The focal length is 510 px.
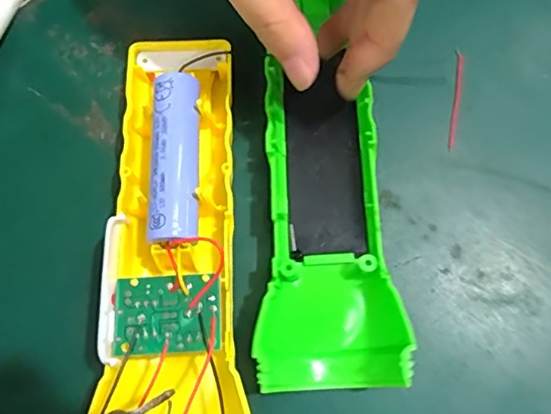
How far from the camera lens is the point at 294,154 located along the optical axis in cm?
21.2

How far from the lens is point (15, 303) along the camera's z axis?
0.207 m

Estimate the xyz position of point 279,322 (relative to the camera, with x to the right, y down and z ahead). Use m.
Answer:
(0.002, 0.040, 0.180)

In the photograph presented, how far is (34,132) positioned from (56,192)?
2.9 cm

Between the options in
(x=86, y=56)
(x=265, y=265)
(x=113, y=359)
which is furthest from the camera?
(x=86, y=56)

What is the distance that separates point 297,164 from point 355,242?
0.133 ft

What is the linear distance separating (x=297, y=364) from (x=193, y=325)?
1.51 inches

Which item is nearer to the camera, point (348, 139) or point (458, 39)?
point (348, 139)

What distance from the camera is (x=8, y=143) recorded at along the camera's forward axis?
224 mm

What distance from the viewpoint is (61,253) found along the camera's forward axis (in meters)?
0.211

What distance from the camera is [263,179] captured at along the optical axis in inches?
8.61

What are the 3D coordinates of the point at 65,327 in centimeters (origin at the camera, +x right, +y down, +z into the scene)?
(-8.1, 4.6, 20.4)

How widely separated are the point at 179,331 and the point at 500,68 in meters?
0.179

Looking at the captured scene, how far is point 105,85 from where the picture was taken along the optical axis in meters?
0.229

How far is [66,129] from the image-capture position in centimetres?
22.3

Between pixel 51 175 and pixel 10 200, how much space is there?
1.9 centimetres

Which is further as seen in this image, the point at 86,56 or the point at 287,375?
the point at 86,56

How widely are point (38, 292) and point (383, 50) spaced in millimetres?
159

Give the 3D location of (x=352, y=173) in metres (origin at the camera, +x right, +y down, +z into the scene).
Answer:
(0.031, -0.013, 0.206)

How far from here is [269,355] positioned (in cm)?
17.6

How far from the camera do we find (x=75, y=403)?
195 millimetres

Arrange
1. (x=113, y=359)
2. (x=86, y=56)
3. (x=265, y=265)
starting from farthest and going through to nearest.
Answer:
1. (x=86, y=56)
2. (x=265, y=265)
3. (x=113, y=359)
